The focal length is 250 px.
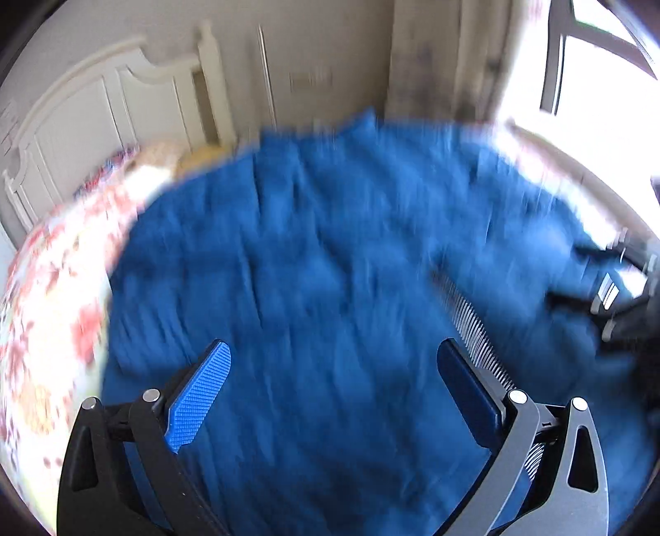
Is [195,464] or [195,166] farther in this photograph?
[195,166]

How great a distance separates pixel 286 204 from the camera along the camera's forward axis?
0.172m

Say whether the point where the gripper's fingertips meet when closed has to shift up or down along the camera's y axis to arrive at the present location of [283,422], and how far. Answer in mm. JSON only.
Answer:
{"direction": "down", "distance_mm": 36}

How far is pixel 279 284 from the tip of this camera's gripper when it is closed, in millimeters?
40

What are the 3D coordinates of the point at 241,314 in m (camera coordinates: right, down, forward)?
(-0.047, 0.022, 0.127)

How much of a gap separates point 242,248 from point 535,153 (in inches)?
22.74

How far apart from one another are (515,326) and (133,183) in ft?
1.643

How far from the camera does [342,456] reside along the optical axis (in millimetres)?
92

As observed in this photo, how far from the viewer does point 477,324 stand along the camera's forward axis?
12.7 centimetres

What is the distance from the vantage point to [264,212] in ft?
0.552

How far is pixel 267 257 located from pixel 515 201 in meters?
0.213

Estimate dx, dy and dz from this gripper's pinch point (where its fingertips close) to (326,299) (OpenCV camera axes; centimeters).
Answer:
(-0.3, -2.0, 0.5)

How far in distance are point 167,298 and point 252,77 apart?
100.0 centimetres

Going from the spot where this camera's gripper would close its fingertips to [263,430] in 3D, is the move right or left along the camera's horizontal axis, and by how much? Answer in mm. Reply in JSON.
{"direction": "left", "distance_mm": 32}

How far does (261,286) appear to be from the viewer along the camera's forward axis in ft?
0.441

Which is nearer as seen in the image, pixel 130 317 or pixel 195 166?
pixel 130 317

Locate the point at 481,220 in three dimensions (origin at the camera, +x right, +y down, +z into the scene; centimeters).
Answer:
(11.5, -4.0, 16.9)

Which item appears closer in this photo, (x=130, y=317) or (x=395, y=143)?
(x=130, y=317)

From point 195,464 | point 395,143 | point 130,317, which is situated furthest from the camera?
point 395,143

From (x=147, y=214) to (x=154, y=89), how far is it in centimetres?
92.4

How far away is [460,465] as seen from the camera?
81mm

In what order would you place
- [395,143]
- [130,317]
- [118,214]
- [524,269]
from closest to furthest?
1. [130,317]
2. [524,269]
3. [395,143]
4. [118,214]

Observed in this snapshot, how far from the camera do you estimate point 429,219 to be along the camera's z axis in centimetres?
16.3

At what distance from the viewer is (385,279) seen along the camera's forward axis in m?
0.145

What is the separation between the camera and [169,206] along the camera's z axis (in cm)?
18.7

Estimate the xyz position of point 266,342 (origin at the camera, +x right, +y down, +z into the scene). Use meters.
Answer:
(-0.034, 0.036, 0.127)

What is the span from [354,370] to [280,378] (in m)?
0.037
